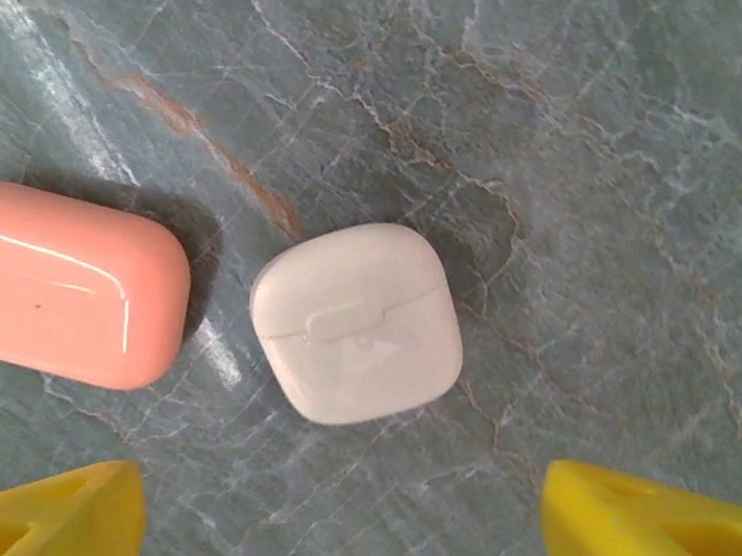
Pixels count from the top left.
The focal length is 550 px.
How much jaw opening does the white charging case require in centimeters?
approximately 4.4 cm
Depth to the white charging case, please. (Unit: centimeters)
approximately 12.2 cm
